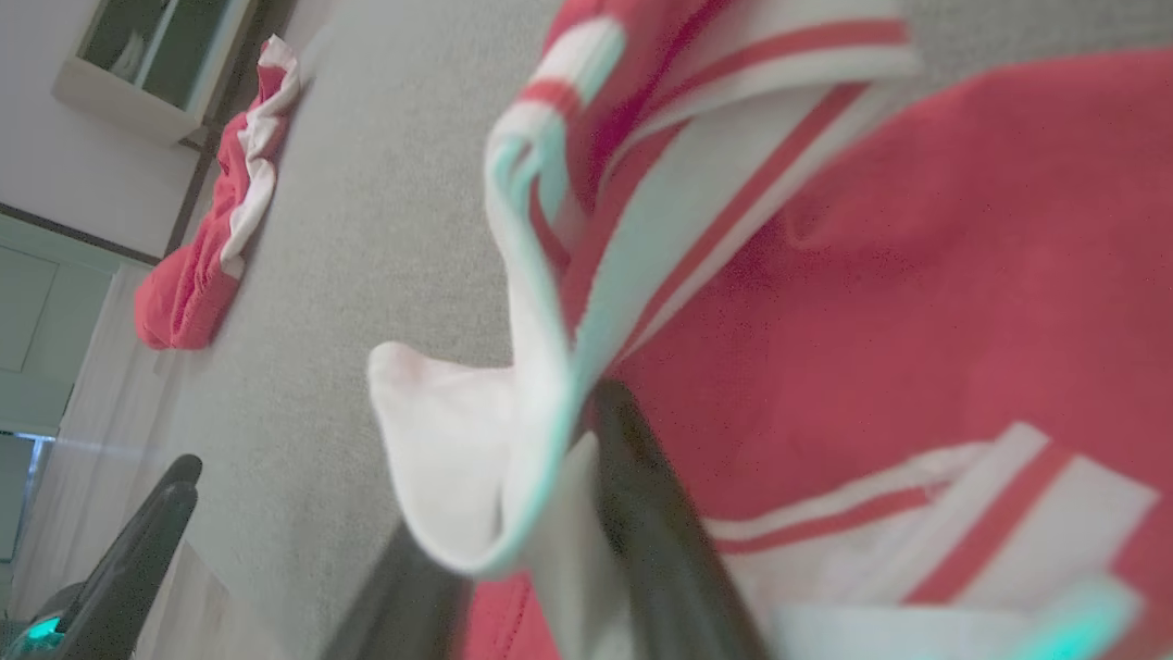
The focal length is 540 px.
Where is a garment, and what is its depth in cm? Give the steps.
Position in the image: (187, 288)
Opposite edges: (158, 348), (298, 74)
Span in the image = √((298 − 158)² + (348 − 74)²) = 308 px
True span ≈ 25.1 cm
Distance = focal length × true span / span in the image = 540 × 25.1 / 308 = 44.0 cm
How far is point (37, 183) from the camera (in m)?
1.678
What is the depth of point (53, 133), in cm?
166.7
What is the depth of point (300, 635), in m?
0.269
